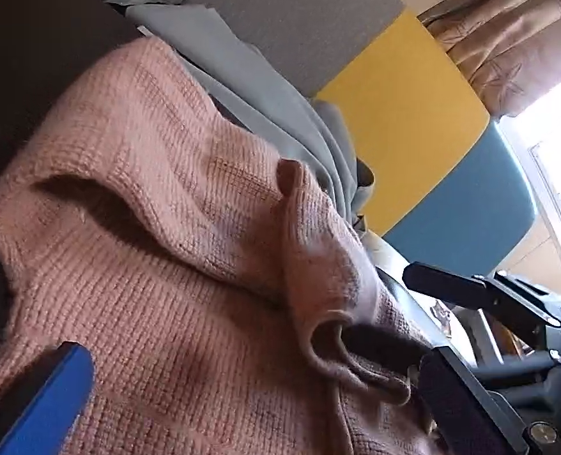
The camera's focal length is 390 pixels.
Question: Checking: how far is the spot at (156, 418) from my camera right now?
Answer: Depth: 111 mm.

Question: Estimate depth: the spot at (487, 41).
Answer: 907 mm.

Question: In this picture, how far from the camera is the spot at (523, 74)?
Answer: Around 898 mm.

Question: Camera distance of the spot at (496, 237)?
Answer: 1050 mm from the camera.

